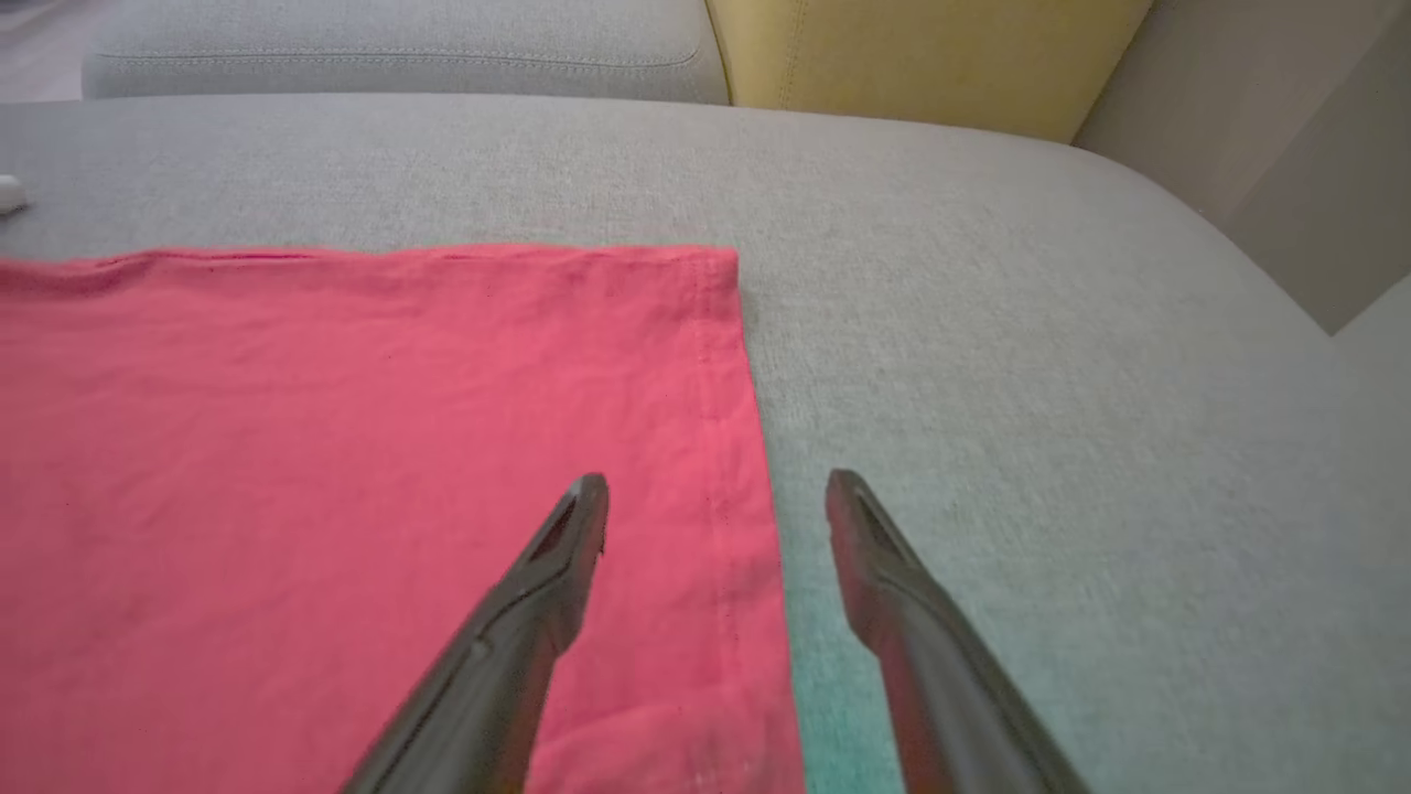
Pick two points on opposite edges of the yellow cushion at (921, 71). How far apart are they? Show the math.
Actual size ≈ 32.6 cm
Edges: (726, 71), (1110, 71)
Size in the image = 1110 − 726 = 384 px
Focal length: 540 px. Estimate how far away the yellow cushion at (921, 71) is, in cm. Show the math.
Distance from the camera = focal length × actual size / size in the image = 540 × 32.6 / 384 = 45.8 cm
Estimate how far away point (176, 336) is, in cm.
16.5
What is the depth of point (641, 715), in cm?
11.7
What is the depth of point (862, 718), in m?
0.129
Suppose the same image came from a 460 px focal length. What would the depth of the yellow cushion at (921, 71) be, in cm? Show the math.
Distance from the camera = focal length × actual size / size in the image = 460 × 32.6 / 384 = 39.1 cm
